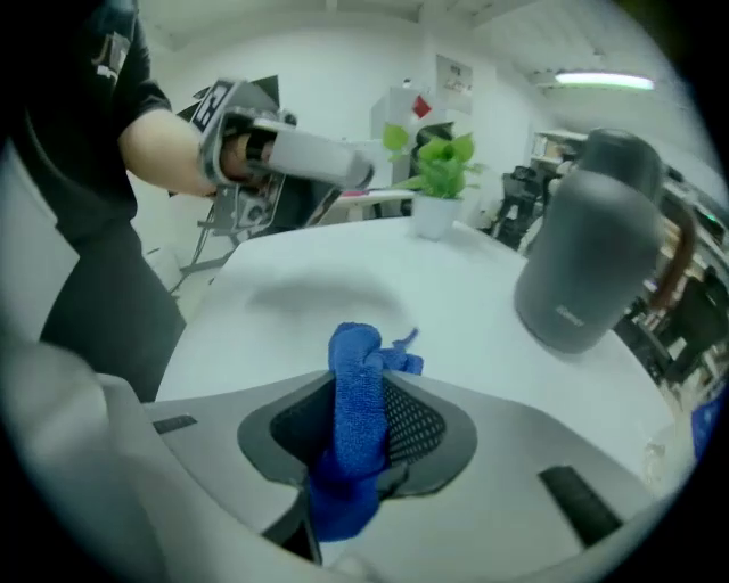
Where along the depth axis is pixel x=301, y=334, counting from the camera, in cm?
16.4
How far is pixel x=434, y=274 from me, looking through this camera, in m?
0.236
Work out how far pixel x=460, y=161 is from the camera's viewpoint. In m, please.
0.237
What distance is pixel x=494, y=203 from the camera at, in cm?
193.6
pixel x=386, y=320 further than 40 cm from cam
no
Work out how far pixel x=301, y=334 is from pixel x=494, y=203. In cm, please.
287.8
